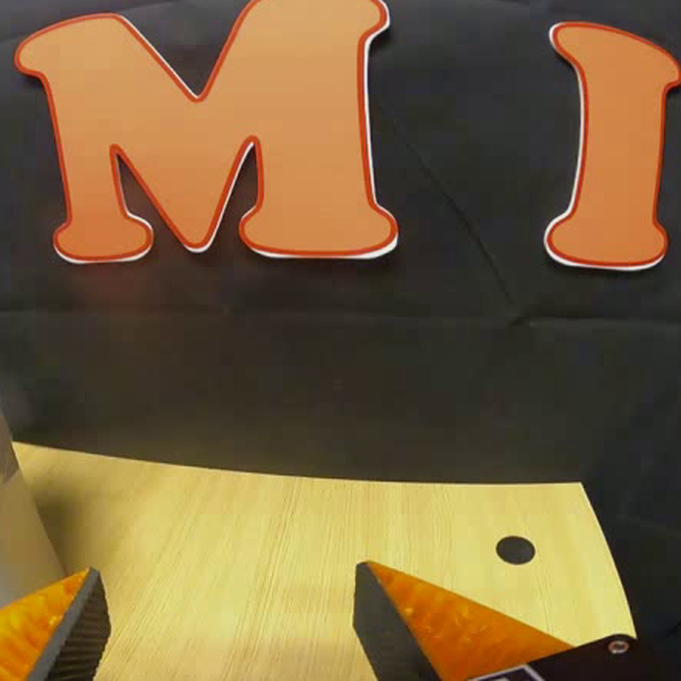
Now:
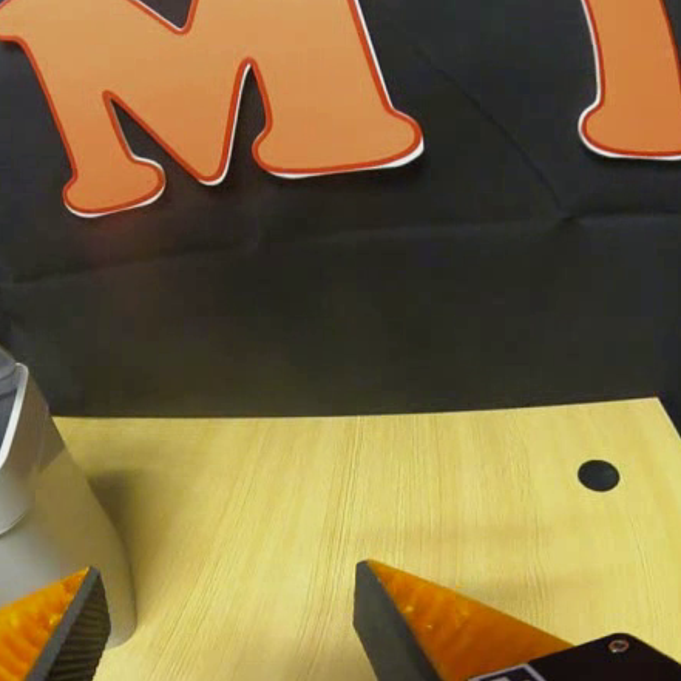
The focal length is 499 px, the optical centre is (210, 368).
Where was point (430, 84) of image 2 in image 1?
[414, 181]
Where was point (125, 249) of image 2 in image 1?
[103, 297]
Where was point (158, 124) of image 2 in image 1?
[156, 185]
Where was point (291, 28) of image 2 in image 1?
[299, 112]
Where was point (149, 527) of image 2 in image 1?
[89, 557]
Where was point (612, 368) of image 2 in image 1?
[540, 454]
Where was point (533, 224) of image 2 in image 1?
[485, 319]
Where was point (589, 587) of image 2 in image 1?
hidden
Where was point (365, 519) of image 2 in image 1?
[294, 570]
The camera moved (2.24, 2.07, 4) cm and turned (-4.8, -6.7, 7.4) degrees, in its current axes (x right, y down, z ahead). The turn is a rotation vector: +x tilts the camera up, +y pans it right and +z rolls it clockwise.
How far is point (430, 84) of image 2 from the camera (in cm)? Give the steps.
In image 1: (414, 181)
Lens distortion: too large to triangulate
Depth: about 36.3 cm
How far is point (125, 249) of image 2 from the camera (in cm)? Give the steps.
In image 1: (103, 297)
Lens distortion: too large to triangulate
Depth: about 57.1 cm
